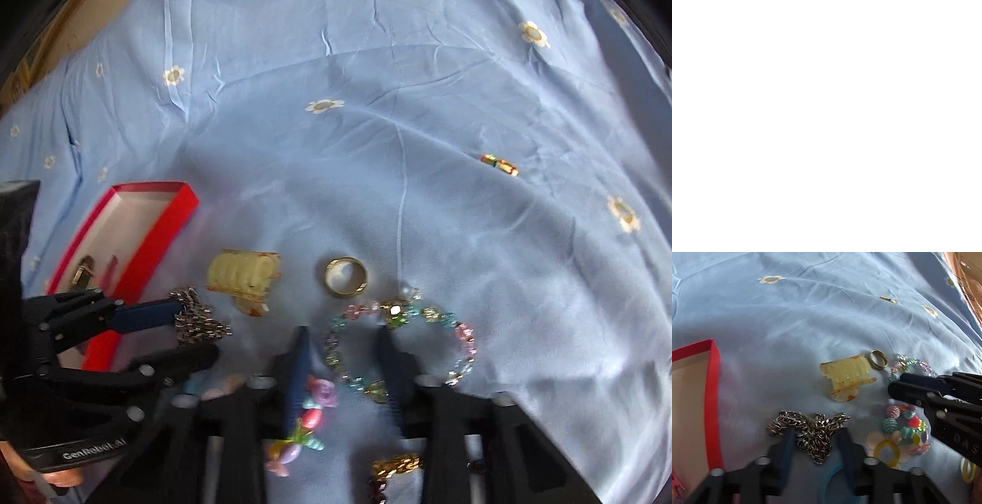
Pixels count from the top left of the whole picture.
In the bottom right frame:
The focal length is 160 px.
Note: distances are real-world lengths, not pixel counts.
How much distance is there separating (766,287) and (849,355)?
0.587 feet

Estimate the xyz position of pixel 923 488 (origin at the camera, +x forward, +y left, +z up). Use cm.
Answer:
(5.0, -4.7, -5.0)

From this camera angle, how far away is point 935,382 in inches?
5.16

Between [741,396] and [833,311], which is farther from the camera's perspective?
[833,311]

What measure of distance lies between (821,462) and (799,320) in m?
0.15

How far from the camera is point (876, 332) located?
17.9 centimetres

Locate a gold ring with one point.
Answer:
(878, 358)

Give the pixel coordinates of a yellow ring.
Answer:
(967, 470)

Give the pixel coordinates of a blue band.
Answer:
(839, 494)

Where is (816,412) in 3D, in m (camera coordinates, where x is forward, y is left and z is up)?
(0.127, 0.008, -0.028)

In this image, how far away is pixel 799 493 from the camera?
0.289ft

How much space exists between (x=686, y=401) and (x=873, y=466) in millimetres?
171

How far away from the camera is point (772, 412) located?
0.12 metres

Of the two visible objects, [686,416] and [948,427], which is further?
[686,416]

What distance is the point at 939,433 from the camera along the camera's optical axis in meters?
0.07

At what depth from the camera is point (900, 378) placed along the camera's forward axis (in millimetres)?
157

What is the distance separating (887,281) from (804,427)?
1.234 ft

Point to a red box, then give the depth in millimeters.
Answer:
[715, 387], 115 millimeters

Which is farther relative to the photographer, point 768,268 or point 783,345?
point 768,268

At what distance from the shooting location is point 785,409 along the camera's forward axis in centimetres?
12.4

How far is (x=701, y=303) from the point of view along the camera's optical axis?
18.3cm
